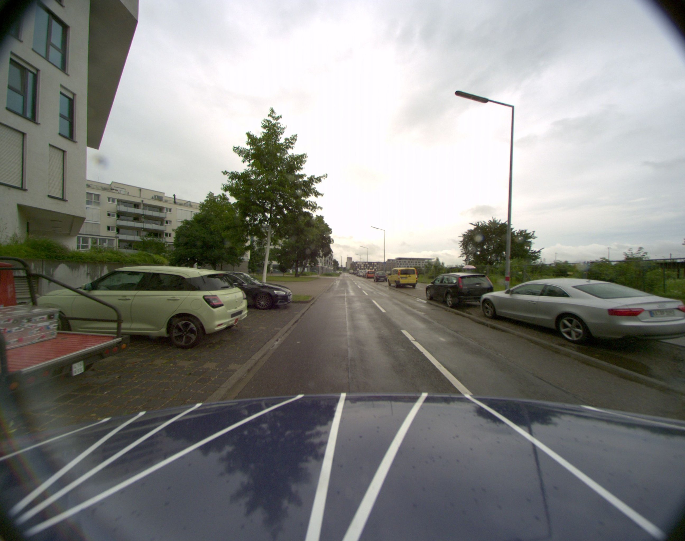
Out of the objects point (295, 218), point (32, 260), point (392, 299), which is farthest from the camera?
point (392, 299)

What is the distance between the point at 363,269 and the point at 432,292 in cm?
6239

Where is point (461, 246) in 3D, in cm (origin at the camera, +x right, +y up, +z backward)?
(2307, 533, -4725)

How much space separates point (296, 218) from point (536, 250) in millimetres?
47383

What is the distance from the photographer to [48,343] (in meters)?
3.14

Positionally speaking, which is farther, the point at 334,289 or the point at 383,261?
the point at 383,261

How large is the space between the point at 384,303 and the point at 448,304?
9.76ft

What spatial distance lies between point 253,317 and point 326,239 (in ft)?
121

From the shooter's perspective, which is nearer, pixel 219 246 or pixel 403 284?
pixel 403 284

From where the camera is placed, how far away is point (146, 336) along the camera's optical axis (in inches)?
172

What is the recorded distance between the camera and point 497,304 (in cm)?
760

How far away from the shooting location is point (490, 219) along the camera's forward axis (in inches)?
1779

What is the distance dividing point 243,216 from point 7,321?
30.1 feet

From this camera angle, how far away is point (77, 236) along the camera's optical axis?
1884 cm

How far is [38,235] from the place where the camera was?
1761cm

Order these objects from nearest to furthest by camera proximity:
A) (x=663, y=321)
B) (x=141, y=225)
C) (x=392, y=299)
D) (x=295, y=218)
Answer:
1. (x=663, y=321)
2. (x=295, y=218)
3. (x=392, y=299)
4. (x=141, y=225)

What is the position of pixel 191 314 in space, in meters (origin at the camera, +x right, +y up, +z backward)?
(-2.76, -0.74, -4.36)

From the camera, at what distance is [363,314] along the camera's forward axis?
8828mm

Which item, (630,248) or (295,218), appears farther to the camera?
(630,248)

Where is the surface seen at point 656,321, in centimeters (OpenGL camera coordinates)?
(580, -91, -447)

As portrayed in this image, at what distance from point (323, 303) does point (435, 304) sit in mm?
5768

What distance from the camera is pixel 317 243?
135 feet

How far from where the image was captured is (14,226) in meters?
9.49
